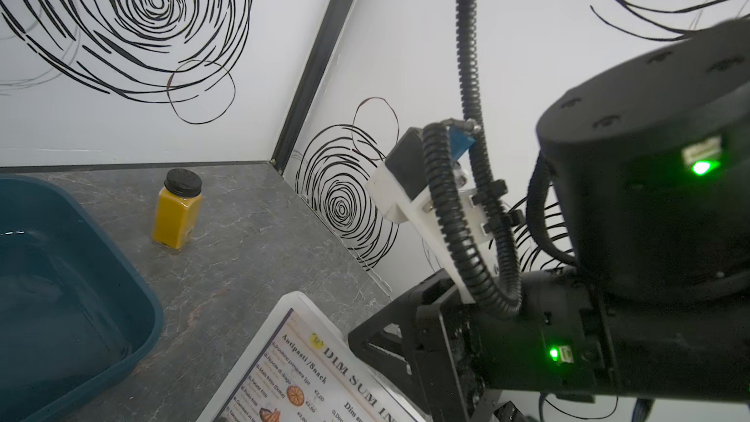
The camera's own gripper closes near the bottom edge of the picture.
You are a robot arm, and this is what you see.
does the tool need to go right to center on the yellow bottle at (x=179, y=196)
Nope.
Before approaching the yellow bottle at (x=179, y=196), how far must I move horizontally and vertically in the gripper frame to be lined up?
Move the gripper 25.4 cm to the left and 5.4 cm down.
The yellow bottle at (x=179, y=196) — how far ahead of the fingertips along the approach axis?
Looks like 34.0 cm.
